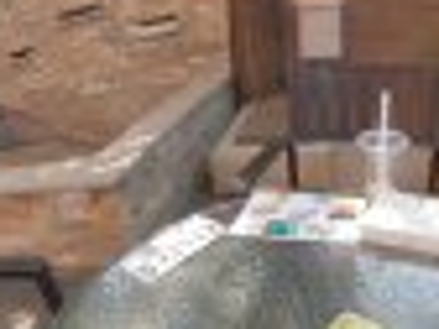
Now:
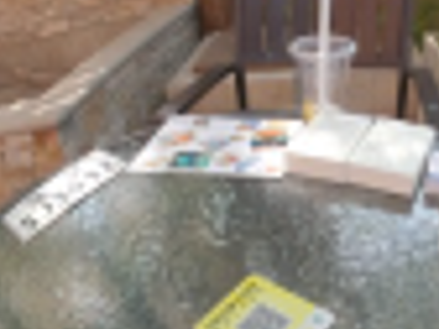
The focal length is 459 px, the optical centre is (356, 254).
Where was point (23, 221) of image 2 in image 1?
[142, 268]
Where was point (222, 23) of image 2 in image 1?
[258, 95]
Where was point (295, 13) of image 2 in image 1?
[340, 98]
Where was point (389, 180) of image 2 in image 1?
[437, 245]
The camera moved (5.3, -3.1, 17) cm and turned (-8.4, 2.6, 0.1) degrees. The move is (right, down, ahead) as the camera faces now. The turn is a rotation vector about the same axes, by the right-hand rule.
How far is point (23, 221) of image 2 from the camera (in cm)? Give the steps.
In image 1: (142, 268)
Lens distortion: too large to triangulate
Depth ≈ 44.6 cm
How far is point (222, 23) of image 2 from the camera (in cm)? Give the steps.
In image 1: (258, 95)
Lens distortion: too large to triangulate
Depth ≈ 275.7 cm
